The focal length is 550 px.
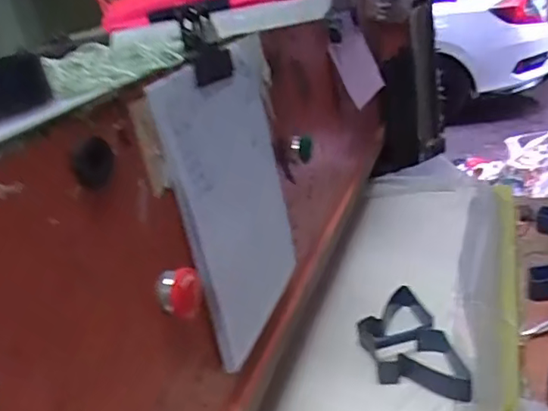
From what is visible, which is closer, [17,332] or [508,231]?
[17,332]

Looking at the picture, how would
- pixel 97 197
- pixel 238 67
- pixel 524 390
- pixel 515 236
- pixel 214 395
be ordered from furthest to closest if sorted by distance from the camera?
pixel 515 236
pixel 524 390
pixel 238 67
pixel 214 395
pixel 97 197

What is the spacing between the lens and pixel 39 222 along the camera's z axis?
316 mm

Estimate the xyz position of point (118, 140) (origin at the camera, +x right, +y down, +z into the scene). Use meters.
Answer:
(-0.107, -0.045, 0.379)

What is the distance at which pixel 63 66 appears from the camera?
0.473 m

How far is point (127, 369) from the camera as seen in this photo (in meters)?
0.381

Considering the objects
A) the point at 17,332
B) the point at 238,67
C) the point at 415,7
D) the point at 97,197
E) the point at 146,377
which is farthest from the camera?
the point at 415,7

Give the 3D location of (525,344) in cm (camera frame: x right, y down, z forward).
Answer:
(32.4, 18.0, 71.0)

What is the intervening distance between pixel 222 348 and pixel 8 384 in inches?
8.97

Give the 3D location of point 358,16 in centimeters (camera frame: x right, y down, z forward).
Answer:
(16.2, -36.3, 105.6)

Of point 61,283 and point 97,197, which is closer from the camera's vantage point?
point 61,283

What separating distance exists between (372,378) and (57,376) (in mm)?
441

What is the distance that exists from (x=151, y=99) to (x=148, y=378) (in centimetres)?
20.7

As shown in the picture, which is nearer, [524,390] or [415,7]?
[524,390]

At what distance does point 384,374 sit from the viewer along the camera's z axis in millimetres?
659

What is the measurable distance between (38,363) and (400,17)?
1017 mm

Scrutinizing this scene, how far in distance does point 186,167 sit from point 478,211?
72.0cm

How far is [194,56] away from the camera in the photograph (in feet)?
1.540

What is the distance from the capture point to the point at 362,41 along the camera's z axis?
96.4 centimetres

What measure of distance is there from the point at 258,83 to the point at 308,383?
13.66 inches

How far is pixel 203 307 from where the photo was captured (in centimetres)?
46.8

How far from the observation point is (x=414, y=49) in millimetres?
1260

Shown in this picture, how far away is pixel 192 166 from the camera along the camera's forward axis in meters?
0.453
